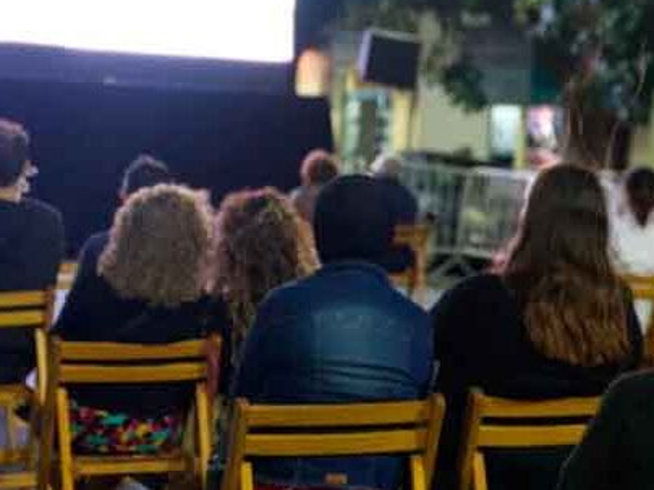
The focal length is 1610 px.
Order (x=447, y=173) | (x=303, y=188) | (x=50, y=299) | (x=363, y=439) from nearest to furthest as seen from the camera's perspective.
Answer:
(x=363, y=439) → (x=50, y=299) → (x=303, y=188) → (x=447, y=173)

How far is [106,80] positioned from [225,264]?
6518 millimetres

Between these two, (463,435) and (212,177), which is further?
(212,177)

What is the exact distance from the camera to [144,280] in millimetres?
4909

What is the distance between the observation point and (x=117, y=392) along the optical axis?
4795 millimetres

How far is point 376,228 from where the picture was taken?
382cm

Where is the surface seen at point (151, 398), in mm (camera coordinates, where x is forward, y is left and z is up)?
(4795, 517, -453)

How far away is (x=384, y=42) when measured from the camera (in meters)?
14.8

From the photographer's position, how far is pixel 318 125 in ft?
39.0

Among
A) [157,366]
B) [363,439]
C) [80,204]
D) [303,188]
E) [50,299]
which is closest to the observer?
[363,439]

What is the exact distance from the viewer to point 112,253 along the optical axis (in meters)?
4.95

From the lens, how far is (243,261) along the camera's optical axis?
4.63 m

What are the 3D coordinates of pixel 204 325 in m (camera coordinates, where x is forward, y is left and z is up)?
(4.80, 0.36, -0.24)

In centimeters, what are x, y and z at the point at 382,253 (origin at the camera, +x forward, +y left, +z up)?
(392, -14, -2)

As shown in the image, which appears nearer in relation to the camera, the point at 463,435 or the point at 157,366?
the point at 463,435

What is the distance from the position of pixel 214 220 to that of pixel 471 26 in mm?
15645

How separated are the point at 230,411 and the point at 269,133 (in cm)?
813

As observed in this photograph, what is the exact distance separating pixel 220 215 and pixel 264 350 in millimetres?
1055

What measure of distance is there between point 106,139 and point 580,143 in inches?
230

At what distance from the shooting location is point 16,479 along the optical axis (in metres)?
5.54

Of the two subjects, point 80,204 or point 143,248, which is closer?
point 143,248

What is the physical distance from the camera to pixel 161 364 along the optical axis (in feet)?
15.0

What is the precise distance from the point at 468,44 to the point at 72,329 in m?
15.7
